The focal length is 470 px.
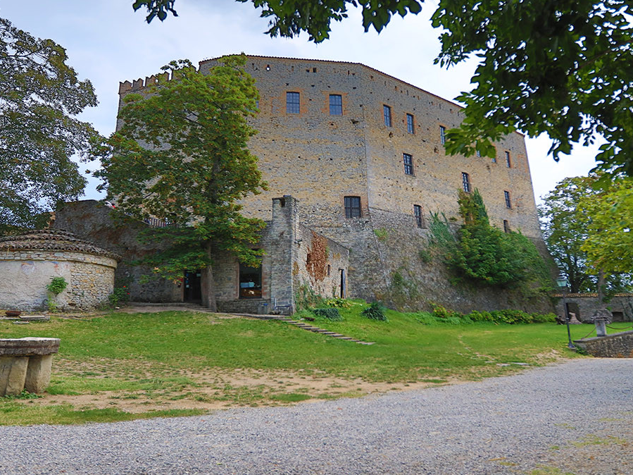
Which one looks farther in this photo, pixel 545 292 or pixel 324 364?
pixel 545 292

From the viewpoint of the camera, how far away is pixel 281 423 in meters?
5.46

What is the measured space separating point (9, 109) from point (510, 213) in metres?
29.0

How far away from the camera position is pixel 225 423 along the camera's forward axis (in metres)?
5.49

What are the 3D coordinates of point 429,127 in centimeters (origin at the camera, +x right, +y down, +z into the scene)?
(769, -744, 3109)

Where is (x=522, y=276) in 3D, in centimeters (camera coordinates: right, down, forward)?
(1192, 226, 2631)

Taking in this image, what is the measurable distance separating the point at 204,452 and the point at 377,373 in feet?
18.9

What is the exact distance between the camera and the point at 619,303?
2674cm

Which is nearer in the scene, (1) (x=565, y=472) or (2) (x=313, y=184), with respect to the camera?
(1) (x=565, y=472)

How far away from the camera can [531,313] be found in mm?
26193

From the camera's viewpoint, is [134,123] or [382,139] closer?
[134,123]

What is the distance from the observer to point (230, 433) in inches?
198

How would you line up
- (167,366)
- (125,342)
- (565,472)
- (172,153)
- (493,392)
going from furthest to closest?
(172,153)
(125,342)
(167,366)
(493,392)
(565,472)

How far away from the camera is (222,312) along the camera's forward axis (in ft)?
60.3

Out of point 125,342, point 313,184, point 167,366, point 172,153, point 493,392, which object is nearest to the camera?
point 493,392

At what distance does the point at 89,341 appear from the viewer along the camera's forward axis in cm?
1237

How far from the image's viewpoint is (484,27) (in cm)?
322

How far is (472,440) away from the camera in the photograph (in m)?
4.51

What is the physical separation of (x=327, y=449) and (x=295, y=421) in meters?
1.31

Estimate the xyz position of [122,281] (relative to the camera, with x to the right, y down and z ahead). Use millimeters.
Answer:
(-7871, 1795, 20525)

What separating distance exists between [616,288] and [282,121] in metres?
23.0

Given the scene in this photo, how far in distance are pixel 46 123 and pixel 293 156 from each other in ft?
38.9

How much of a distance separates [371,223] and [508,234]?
11016 millimetres
